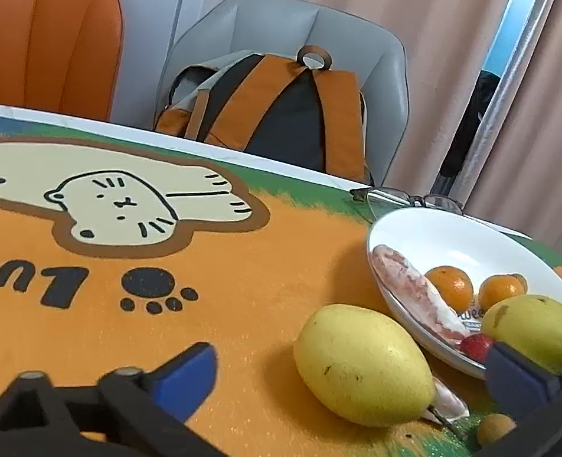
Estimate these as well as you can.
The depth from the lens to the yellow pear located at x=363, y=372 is 0.204 meters.
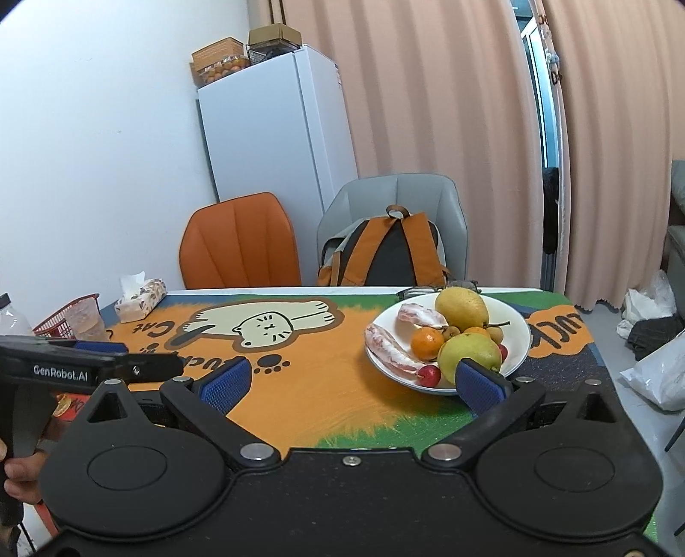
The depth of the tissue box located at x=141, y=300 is 0.645 meters.
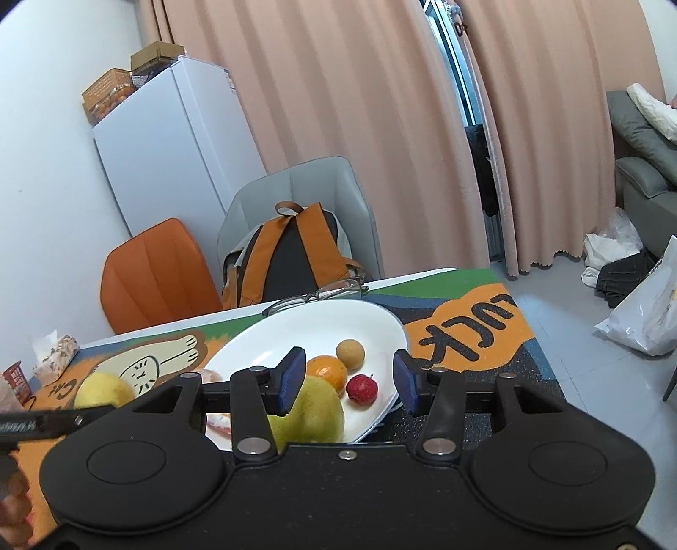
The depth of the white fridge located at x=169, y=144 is 0.935 meters.
